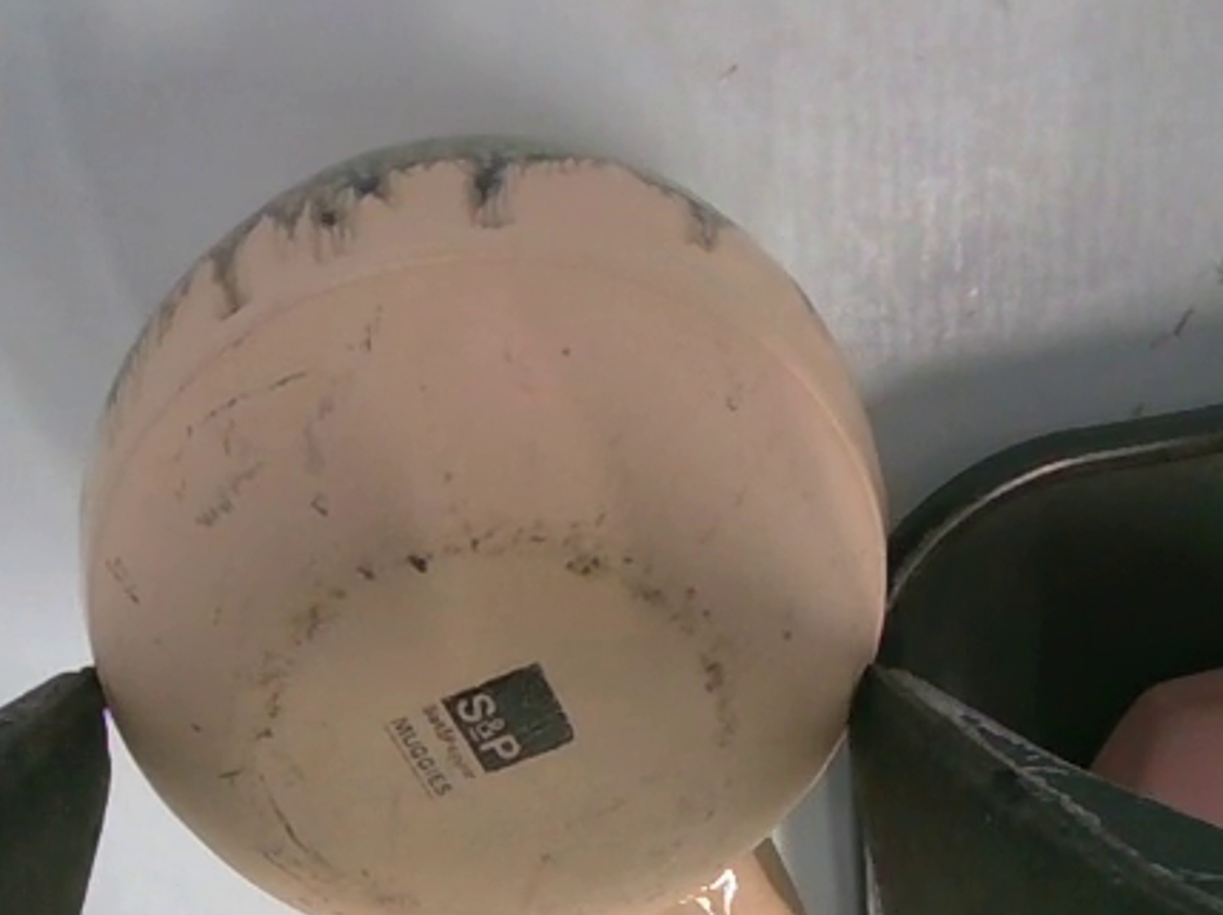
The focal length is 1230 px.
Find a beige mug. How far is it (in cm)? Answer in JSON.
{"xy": [491, 571], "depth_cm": 11.7}
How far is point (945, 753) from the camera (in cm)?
12.1
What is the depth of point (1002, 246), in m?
0.194
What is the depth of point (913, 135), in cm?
18.5
